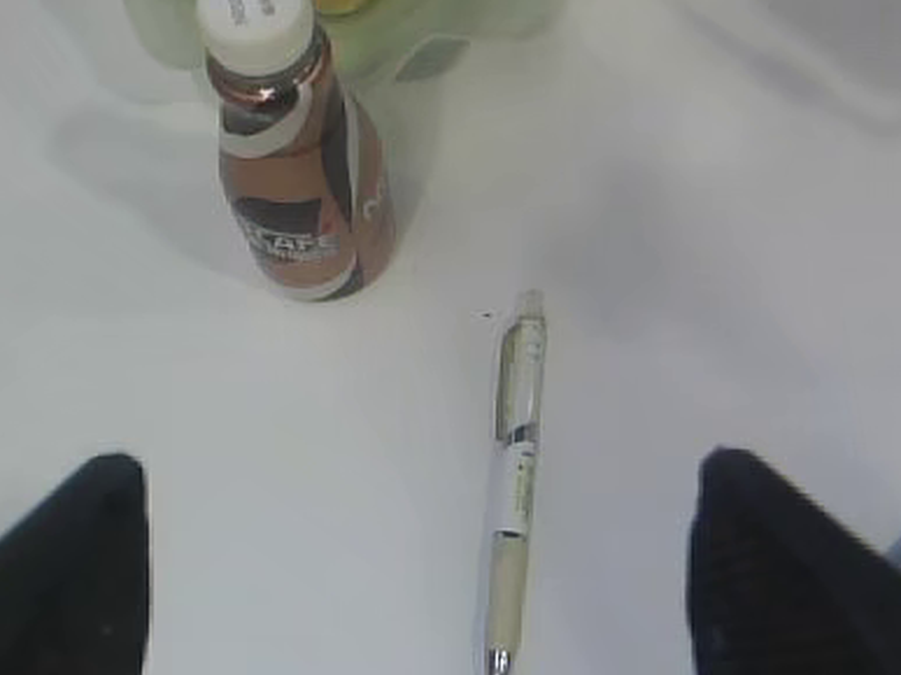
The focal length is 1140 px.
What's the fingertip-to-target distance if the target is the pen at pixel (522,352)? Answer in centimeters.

31.4

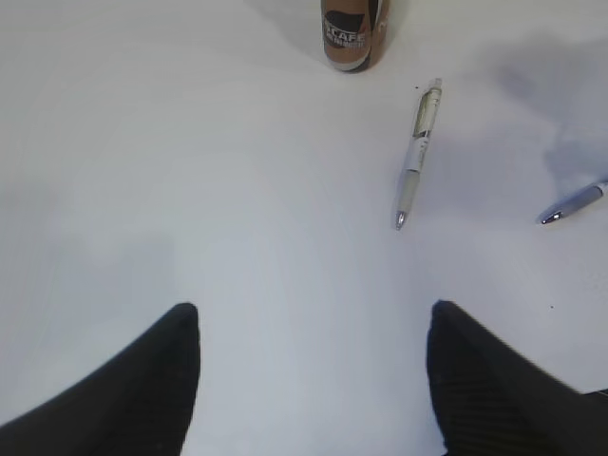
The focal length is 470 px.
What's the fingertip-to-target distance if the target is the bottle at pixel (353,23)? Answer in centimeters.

31.5

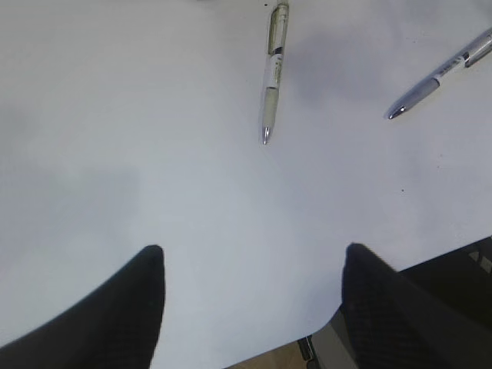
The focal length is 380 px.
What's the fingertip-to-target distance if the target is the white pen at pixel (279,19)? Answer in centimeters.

30.6

